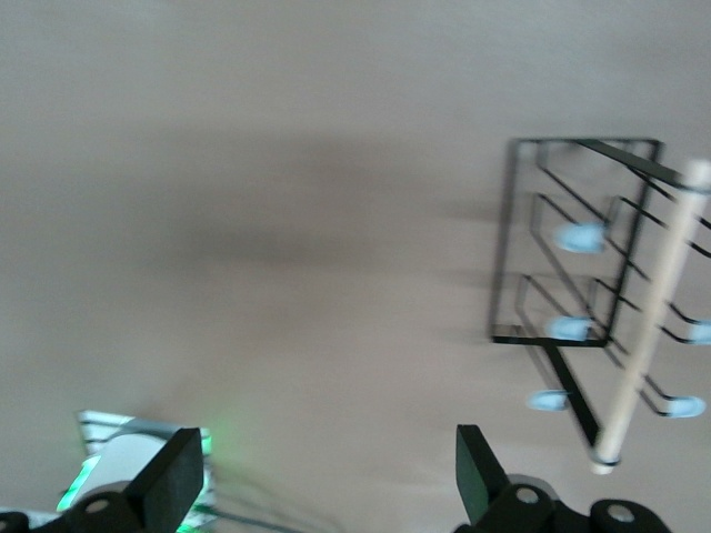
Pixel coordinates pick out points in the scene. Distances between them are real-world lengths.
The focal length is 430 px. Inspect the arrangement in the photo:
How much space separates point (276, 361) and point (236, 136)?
28.1 cm

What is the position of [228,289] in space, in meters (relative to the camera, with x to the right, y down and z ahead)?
(-0.157, 0.022, 0.518)

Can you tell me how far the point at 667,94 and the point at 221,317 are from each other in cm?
51.8

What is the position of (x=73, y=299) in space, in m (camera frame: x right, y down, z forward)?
(-0.368, 0.036, 0.551)

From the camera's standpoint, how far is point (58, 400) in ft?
2.07

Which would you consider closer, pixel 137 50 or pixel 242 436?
pixel 137 50

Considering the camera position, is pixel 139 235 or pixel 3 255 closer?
pixel 139 235

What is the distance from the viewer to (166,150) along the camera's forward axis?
454mm

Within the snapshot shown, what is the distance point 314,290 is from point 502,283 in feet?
0.69

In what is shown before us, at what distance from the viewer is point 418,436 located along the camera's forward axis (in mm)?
581

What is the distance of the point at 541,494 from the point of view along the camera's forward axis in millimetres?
103

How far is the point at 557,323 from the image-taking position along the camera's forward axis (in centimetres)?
47.1

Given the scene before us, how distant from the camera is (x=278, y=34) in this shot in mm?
394

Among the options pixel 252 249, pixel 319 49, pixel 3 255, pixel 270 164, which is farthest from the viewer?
pixel 3 255

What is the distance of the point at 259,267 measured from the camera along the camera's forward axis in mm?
500

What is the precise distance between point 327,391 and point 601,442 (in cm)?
32.6

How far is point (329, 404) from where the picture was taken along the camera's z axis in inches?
22.65
